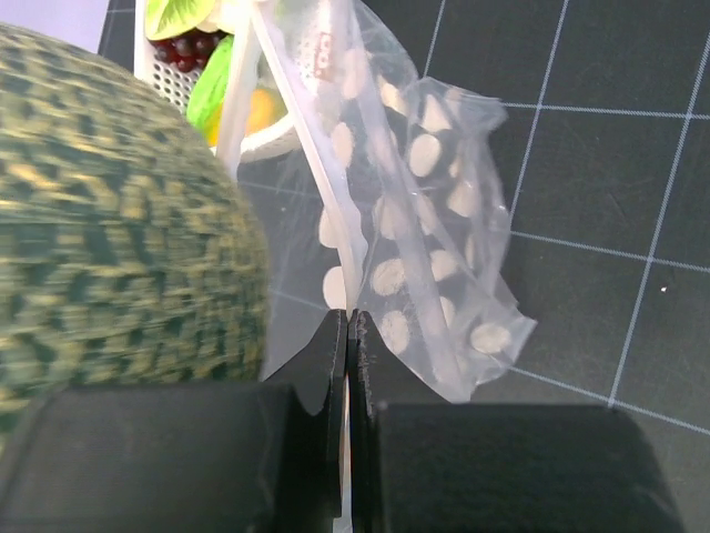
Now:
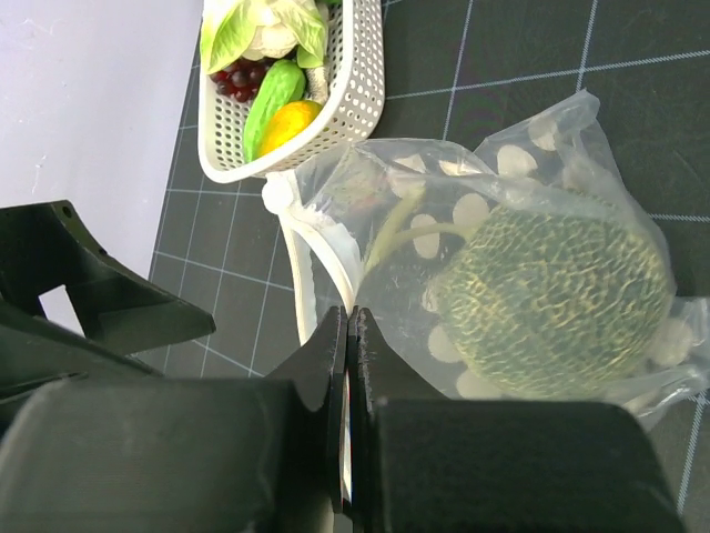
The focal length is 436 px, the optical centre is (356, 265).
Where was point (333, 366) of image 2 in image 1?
on the gripper
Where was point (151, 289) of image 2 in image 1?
moved
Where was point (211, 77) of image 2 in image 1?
[151, 41]
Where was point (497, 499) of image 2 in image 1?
on the gripper
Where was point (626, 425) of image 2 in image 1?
on the gripper
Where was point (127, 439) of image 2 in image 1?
on the gripper
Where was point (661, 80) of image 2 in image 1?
[604, 130]
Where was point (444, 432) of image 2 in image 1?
on the gripper
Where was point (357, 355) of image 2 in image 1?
on the gripper
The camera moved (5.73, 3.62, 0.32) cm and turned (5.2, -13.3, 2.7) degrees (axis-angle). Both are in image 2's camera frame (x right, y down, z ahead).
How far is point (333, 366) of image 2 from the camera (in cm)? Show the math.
Match in image 1: it moves with the camera, so can't triangulate
Depth by eye ≈ 9.2 cm
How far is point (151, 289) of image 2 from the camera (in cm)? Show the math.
Match in image 1: it moved, so can't triangulate
Depth by eye ≈ 25.8 cm
